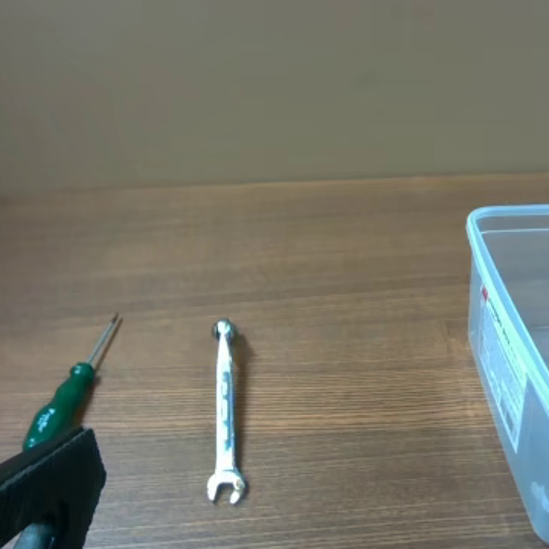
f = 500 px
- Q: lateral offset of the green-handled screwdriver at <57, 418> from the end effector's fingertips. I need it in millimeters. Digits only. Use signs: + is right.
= -171
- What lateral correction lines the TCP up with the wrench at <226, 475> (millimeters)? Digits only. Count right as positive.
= -61
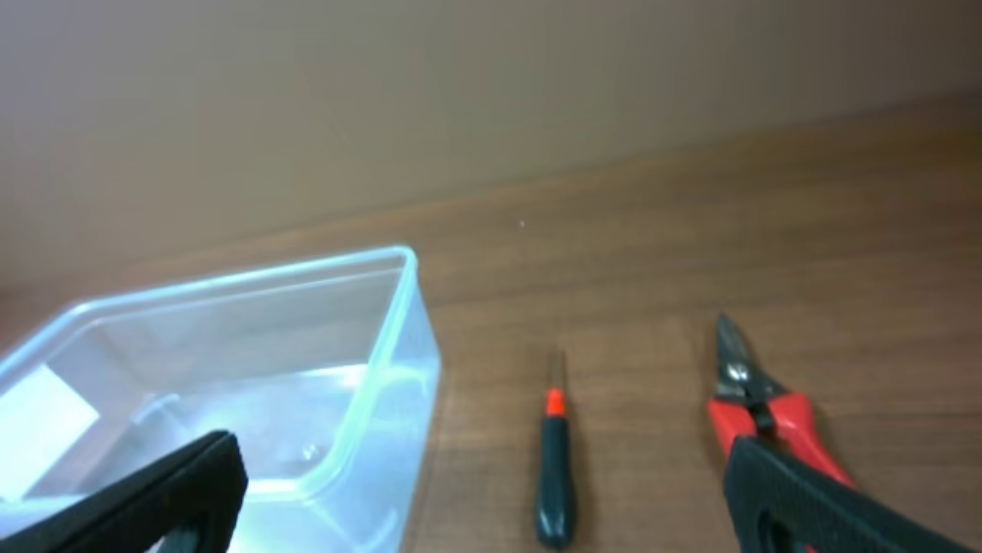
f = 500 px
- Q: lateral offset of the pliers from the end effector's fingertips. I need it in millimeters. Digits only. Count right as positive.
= 149
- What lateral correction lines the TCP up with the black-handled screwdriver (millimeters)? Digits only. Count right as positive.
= 36
